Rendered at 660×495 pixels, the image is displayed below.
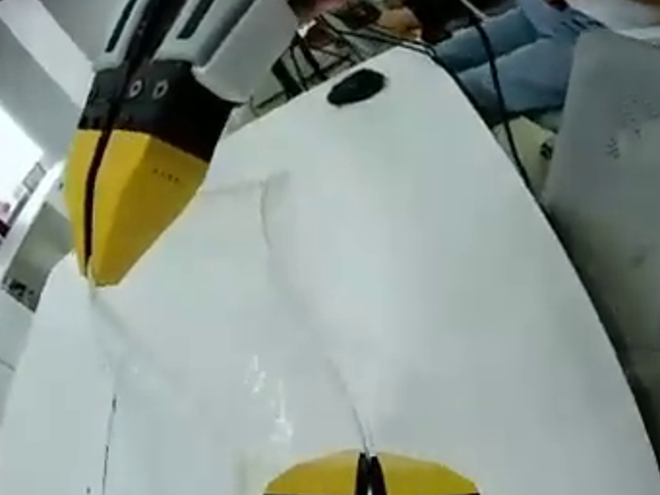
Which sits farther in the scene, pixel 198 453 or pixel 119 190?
pixel 198 453

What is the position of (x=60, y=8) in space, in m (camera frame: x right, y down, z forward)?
(-3.333, -2.923, 3.545)

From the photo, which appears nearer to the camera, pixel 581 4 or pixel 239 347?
pixel 239 347

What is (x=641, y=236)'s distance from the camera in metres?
0.231

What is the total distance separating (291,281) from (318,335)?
90mm

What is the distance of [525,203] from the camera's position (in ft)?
1.164

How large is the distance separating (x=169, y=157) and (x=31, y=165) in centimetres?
536.0

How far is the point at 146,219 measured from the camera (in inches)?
4.50

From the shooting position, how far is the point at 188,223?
702mm

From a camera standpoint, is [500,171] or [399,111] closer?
[500,171]

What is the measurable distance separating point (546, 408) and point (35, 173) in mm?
5429

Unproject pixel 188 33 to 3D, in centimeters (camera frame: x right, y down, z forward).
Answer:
(-4.3, -6.3, 10.5)

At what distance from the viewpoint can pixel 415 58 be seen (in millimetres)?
652

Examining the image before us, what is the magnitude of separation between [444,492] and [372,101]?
2.020 feet

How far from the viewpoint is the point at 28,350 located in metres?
0.875

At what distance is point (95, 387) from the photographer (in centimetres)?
56.4

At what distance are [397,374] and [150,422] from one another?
1.077ft

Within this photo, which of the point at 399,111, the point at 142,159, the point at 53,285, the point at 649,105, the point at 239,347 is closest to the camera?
the point at 142,159

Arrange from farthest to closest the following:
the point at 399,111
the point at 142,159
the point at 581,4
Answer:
the point at 581,4 → the point at 399,111 → the point at 142,159

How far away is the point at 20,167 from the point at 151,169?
5467 mm

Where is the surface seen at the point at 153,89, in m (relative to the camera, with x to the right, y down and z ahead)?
(-0.052, -0.046, 0.105)

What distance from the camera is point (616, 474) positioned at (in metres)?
0.184

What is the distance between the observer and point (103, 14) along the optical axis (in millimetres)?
3737
